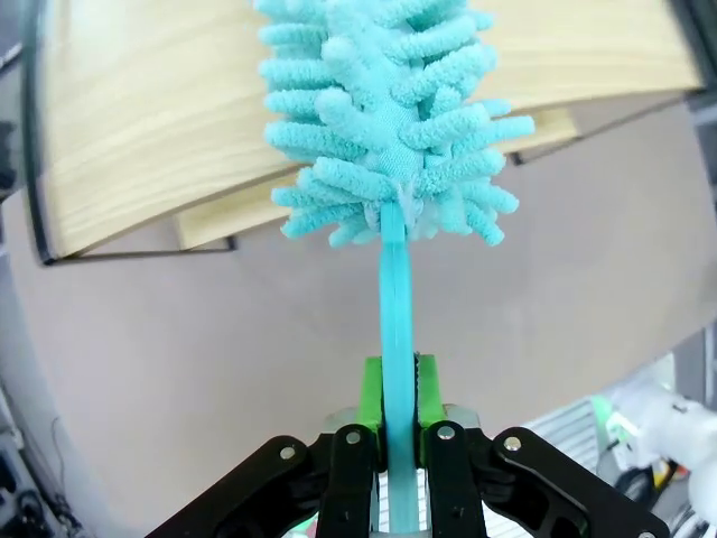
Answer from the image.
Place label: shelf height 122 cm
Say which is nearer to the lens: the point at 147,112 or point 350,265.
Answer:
The point at 147,112.
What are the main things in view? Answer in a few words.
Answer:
A fluffy duster, a gripper, a wooden shelf with a dark frame, and a white robot arm.
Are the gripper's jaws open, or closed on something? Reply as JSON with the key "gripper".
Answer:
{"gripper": "closed"}
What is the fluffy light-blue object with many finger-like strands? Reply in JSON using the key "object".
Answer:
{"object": "duster"}
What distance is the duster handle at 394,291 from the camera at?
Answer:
~11.7 centimeters.
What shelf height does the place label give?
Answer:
The label gives a shelf height of 122 cm.
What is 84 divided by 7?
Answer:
84 divided by 7 is 12.
